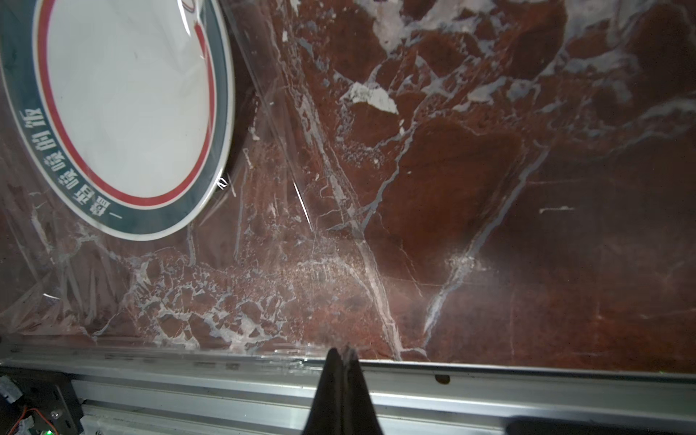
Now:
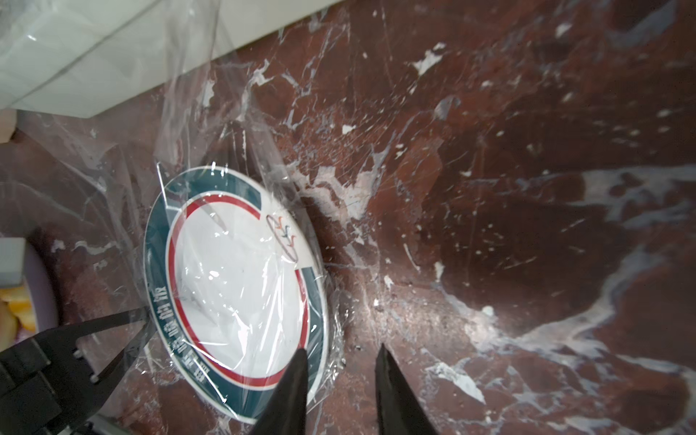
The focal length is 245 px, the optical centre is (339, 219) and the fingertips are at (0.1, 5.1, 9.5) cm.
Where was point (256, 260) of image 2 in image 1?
[149, 29]
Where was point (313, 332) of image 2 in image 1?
[219, 90]
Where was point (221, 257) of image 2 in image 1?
[104, 35]
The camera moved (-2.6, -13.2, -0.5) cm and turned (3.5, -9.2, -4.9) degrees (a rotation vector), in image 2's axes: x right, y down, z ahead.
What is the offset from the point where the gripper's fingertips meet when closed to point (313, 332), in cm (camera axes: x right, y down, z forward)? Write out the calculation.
Same point in image 1: (219, 90)
Lens distortion: small
Corrected for the turn = (219, 90) rotated by (-3.5, 9.2, 4.9) degrees = (277, 108)
Disparity in y = 108 - 332 = -224 px
Pixels from centre = 108 - 219 = -111 px
Depth = (focal length * move down - pixels from centre * move ahead) / disparity = (245 * (-13.2) - (-111) * (-0.5)) / (-224) = (-3234 - 55.5) / (-224) = -3289.5 / (-224) = 14.7 cm
Right of the camera ≈ -1.6 cm
Down from the camera ≈ 6.4 cm
From the fingertips = (right, down, depth) - fingertips = (-1.6, 6.4, 14.7) - (0.1, 5.1, 9.5) = (-1.7, 1.3, 5.2) cm
Between the fingers? no
